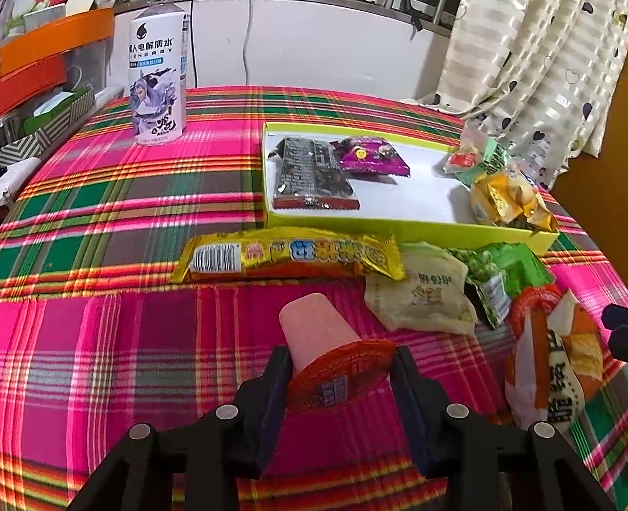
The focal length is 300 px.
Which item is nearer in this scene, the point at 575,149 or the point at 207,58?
the point at 207,58

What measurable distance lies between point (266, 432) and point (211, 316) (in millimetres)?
94

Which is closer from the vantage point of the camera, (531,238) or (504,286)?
(504,286)

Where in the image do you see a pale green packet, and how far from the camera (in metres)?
(418, 293), 0.162 metres

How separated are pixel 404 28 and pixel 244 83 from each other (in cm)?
43.8

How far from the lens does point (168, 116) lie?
0.271 m

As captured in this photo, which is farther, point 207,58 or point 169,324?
point 207,58

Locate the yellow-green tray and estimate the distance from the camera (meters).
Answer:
[408, 229], 0.187 meters

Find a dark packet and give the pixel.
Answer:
(311, 174)

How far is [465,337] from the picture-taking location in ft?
0.546

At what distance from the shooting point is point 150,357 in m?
0.131

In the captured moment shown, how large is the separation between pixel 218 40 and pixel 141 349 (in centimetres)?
72.2

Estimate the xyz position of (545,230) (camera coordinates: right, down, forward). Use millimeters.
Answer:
(198, -26, 202)

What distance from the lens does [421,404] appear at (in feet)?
0.249

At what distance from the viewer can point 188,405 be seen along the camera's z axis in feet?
0.389

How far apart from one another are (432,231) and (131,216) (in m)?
0.223

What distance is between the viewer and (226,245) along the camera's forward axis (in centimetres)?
16.2

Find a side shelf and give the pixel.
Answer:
(8, 112)

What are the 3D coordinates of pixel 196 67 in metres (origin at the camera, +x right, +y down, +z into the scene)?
(-0.297, -0.466, 0.595)

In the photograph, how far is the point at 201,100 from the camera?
41.8cm

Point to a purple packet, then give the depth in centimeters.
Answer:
(369, 155), 25.2 centimeters

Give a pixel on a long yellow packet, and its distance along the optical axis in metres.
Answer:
[292,255], 0.160 metres

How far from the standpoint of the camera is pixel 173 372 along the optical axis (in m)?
0.129
